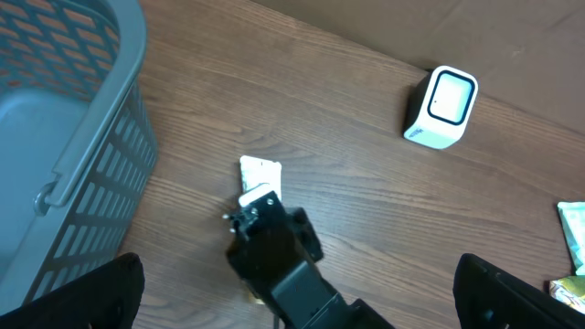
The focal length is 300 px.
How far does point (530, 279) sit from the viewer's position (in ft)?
1.762

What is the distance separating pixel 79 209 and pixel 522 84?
0.722 meters

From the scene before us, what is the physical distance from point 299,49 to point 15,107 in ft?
1.504

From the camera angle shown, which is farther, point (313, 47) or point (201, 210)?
point (313, 47)

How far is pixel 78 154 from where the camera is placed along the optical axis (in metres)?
0.193

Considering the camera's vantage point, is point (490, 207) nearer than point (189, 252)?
No

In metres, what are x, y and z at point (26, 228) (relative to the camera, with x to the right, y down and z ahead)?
(-0.367, 0.085, 0.402)

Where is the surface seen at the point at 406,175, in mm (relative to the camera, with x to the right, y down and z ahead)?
(203, 18, 539)

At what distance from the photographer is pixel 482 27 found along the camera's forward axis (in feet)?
1.591

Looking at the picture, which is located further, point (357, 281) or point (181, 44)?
point (181, 44)

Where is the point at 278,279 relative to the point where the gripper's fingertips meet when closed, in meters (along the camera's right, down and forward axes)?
(-0.011, 0.050, 0.123)

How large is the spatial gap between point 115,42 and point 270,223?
237mm

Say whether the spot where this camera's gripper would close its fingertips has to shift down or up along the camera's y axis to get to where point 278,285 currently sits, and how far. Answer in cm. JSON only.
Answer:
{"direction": "down", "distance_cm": 5.3}

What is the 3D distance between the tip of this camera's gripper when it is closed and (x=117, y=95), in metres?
0.186

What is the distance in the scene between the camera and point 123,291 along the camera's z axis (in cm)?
8.5

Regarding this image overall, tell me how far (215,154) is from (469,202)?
46.8 centimetres

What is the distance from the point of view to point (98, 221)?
29.0cm

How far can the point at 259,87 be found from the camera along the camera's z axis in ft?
1.724

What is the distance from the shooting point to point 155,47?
50.7 cm

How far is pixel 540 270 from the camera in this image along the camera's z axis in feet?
1.790

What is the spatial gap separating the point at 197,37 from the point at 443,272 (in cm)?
59.7

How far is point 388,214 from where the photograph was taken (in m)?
0.515

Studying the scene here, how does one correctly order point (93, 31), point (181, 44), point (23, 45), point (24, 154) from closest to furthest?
point (93, 31) < point (23, 45) < point (24, 154) < point (181, 44)

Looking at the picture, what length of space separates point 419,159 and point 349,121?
0.490 ft

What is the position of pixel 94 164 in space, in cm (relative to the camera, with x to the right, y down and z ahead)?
(-16.2, -0.1, 23.9)

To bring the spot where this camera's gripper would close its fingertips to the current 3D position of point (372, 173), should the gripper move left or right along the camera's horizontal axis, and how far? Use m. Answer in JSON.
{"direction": "right", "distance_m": 0.140}

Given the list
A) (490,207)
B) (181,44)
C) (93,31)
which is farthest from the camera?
(490,207)
